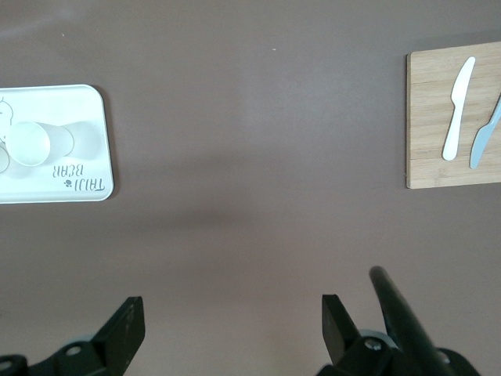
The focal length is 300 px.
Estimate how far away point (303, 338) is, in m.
0.644
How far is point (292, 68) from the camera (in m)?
0.537
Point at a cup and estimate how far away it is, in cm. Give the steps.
Pixel: (34, 142)
Edge pixels: (39, 123), (39, 164)
Size in pixels = 164 - 123 = 41 px
Real size ≈ 6.9 cm
Depth = focal length * real size / size in pixels = 300 * 6.9 / 41 = 50.5 cm
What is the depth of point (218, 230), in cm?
60.4
